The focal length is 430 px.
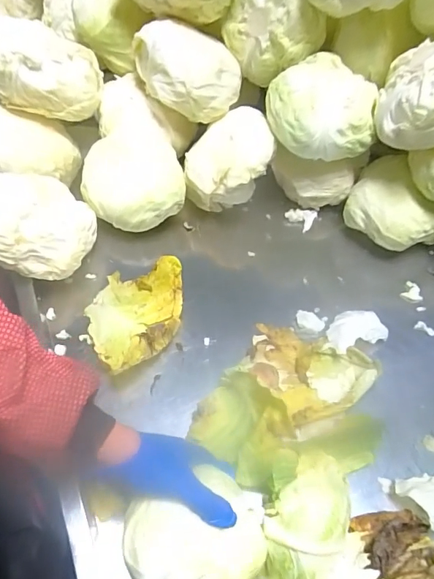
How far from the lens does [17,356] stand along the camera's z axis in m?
0.328

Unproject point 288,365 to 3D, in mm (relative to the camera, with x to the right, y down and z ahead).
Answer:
(89, 97, 535)

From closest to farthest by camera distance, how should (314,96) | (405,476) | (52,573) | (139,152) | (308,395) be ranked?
(52,573) < (405,476) < (308,395) < (314,96) < (139,152)

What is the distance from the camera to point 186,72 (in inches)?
23.64

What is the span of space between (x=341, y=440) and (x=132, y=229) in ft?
1.325

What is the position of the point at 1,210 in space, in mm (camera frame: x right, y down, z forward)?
(-261, -93, 523)

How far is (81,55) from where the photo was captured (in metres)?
0.647

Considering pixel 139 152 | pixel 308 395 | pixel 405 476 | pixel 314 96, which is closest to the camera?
pixel 405 476

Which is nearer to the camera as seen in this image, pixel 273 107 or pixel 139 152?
pixel 273 107

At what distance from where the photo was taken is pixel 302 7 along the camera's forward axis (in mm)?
591

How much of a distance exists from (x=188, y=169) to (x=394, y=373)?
1.297ft

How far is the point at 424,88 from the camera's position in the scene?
51.1cm

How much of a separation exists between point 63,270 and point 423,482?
0.490 metres

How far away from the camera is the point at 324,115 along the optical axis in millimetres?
569

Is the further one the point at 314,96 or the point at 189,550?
the point at 314,96

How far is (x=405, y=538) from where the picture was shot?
1.302 feet

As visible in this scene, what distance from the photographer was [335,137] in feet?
1.888

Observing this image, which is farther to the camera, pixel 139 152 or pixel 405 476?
pixel 139 152

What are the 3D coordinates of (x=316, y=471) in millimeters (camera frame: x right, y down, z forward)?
(96, 178, 406)

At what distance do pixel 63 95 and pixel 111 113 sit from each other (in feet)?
0.287

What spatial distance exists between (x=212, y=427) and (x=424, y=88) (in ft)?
1.447

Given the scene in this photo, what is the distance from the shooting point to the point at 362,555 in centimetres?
39.6

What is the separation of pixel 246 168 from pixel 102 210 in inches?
8.27
